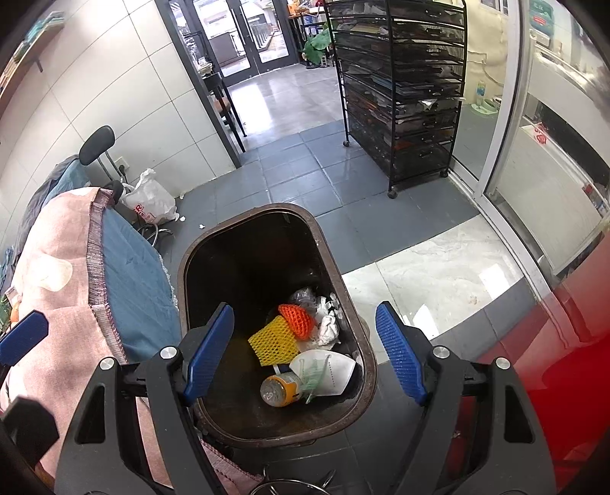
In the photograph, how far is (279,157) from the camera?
1.326 meters

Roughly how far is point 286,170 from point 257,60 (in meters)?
3.492

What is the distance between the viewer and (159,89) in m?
0.801

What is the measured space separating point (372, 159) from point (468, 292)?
805mm

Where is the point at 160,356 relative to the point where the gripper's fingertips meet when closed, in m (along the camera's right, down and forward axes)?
(-0.055, 0.004, -0.063)

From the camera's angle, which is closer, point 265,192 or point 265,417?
point 265,417

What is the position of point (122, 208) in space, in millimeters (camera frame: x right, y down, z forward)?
(-1134, -239, 1103)

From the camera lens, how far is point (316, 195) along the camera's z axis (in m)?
1.078

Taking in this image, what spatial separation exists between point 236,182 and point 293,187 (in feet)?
1.213

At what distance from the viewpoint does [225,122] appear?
61.69 inches

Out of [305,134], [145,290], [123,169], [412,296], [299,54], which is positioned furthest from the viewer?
[299,54]

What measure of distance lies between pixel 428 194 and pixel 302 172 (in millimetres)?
644

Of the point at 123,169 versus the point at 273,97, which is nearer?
the point at 123,169

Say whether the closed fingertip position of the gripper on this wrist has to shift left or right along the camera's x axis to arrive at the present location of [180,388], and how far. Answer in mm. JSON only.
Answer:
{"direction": "left", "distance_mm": 42}

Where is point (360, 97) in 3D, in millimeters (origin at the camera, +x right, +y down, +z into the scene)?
(236, -657, 860)

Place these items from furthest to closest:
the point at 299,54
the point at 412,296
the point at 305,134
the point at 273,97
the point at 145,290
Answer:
the point at 299,54 → the point at 273,97 → the point at 305,134 → the point at 412,296 → the point at 145,290

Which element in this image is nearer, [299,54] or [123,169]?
[123,169]

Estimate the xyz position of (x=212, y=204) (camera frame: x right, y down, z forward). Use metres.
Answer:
(-0.524, -0.235, 1.221)

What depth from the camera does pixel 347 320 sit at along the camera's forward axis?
23.0 cm

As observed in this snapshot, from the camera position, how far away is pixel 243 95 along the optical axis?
8.780ft

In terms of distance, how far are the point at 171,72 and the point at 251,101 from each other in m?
1.942

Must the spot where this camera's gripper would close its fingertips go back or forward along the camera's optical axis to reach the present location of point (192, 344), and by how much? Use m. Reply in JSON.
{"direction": "back", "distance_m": 0.051}

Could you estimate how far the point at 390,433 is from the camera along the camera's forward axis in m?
0.499

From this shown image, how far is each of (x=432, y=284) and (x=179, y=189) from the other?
1480 millimetres

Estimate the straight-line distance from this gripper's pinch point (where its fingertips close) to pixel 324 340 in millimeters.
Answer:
358

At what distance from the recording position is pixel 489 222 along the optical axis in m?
0.790

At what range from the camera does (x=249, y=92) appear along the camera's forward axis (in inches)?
106.31
